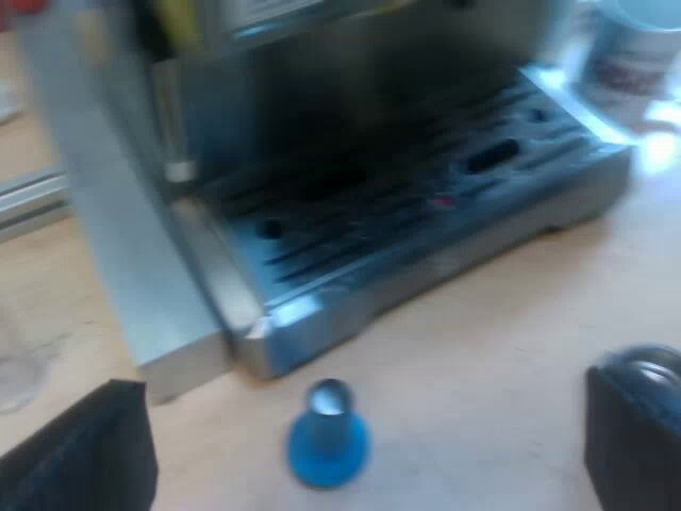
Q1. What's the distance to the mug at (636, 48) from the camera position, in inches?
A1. about 20.0 in

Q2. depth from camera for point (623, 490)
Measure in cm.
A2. about 10.6 cm

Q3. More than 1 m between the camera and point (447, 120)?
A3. no

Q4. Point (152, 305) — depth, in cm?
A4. about 39.4 cm

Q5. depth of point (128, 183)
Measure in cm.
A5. about 45.4 cm

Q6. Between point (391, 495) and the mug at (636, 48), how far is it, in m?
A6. about 0.387 m

